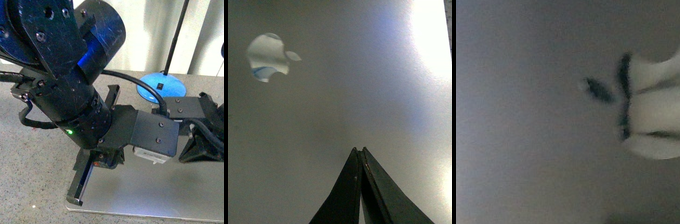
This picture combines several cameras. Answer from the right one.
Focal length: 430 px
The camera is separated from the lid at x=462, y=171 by 11.2 centimetres.
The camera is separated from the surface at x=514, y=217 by 11.2 centimetres.
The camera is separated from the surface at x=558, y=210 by 11.4 centimetres.
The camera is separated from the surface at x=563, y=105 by 11.5 centimetres.
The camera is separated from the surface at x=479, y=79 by 11.3 centimetres.
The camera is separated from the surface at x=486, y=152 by 11.2 centimetres.
